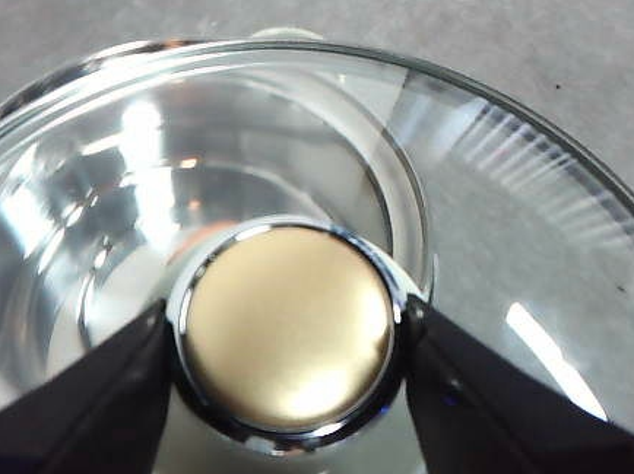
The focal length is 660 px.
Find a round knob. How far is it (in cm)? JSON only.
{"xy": [284, 331], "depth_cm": 11.1}
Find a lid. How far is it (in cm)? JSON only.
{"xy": [510, 257], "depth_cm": 46.7}
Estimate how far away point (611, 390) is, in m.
0.413
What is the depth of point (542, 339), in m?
0.434
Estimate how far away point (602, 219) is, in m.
0.189
